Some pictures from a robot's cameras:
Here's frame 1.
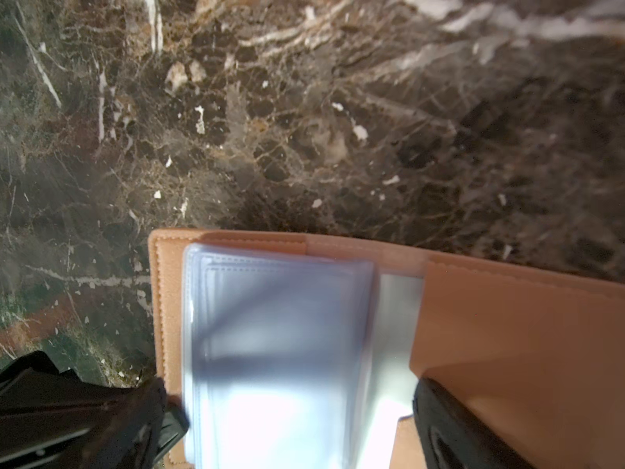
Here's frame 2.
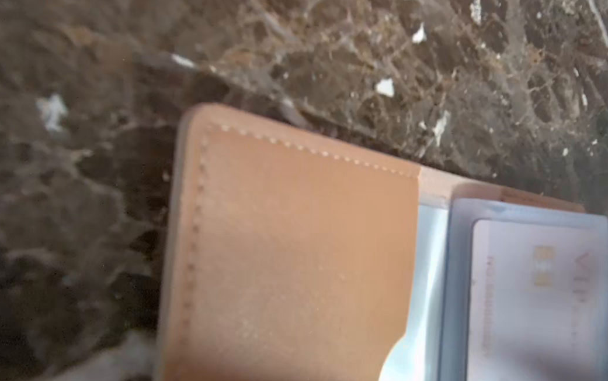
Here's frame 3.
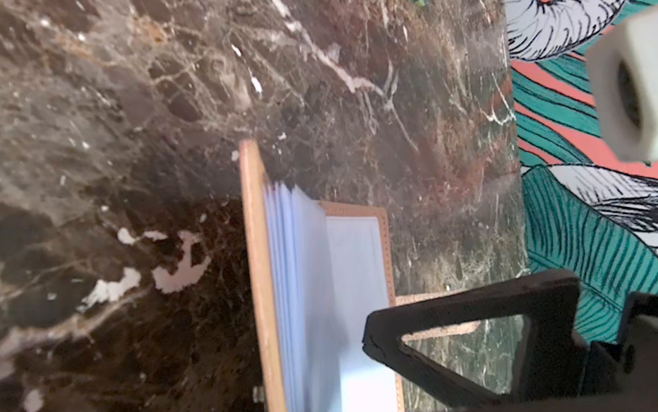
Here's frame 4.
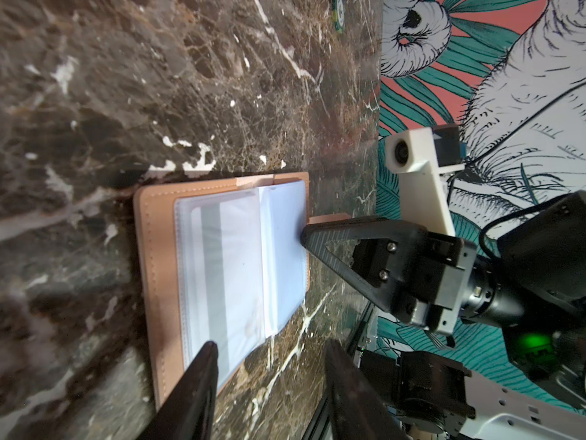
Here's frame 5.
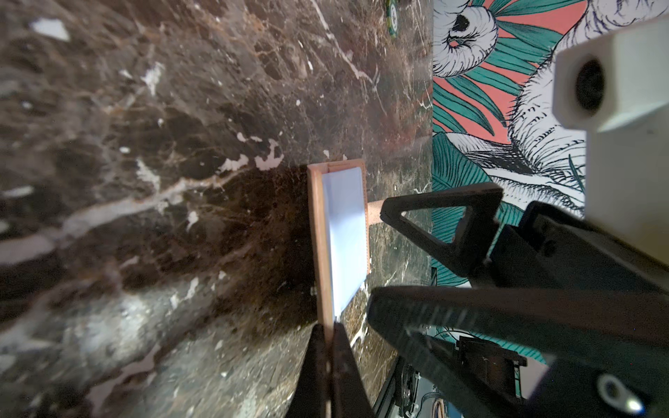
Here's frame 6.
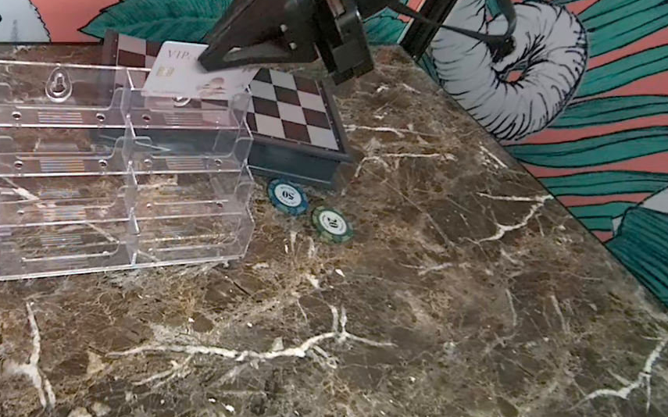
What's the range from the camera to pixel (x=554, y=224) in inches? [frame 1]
3.2 inches
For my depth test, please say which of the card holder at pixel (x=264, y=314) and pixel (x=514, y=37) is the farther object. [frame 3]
pixel (x=514, y=37)
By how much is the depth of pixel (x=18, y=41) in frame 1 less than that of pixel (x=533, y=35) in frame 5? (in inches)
13.6 inches
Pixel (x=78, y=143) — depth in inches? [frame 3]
4.2 inches
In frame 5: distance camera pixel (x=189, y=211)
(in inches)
3.6 inches
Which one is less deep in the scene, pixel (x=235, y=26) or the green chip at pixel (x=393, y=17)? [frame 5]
pixel (x=235, y=26)
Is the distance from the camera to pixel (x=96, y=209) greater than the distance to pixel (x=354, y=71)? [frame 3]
no
